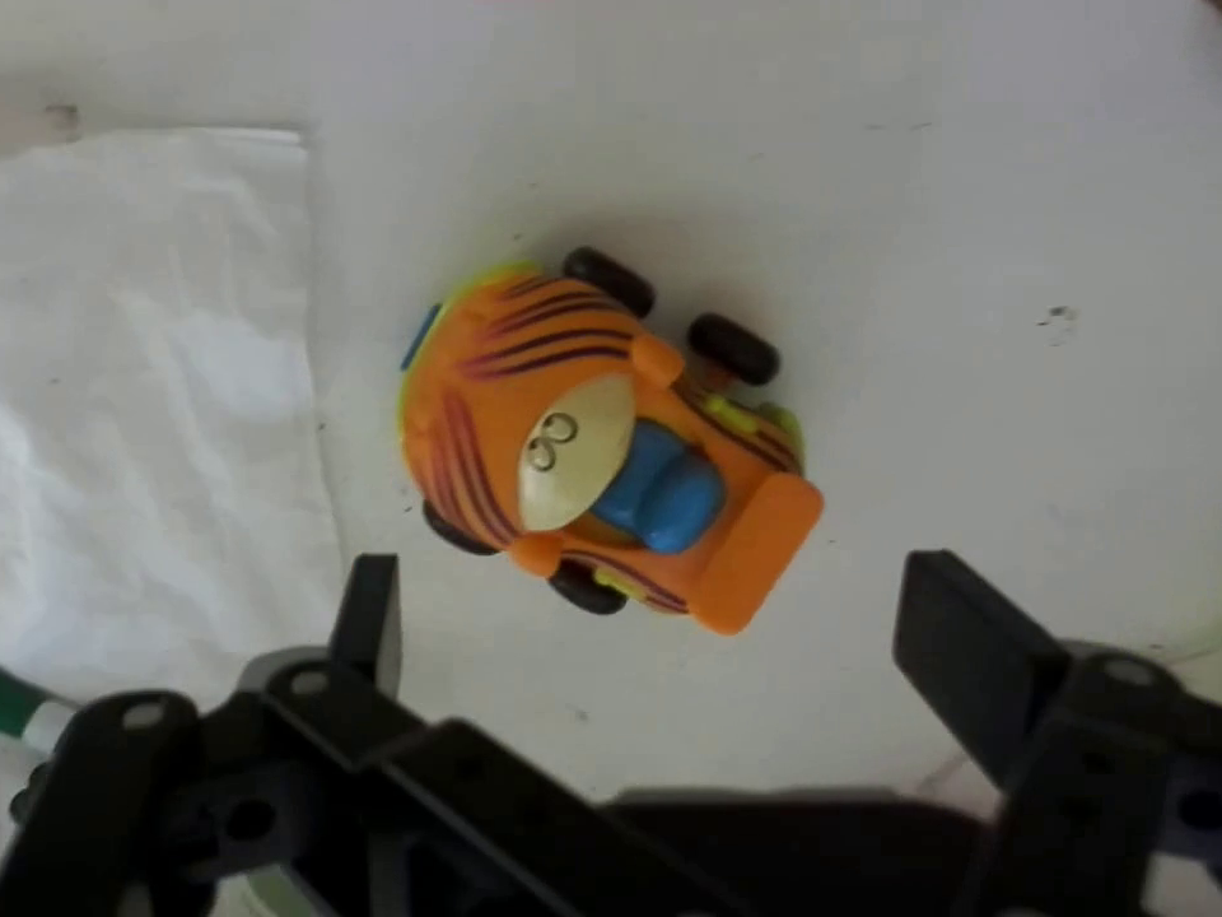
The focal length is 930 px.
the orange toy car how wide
around 0.069 m
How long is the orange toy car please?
around 0.119 m
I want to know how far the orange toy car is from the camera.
around 0.234 m
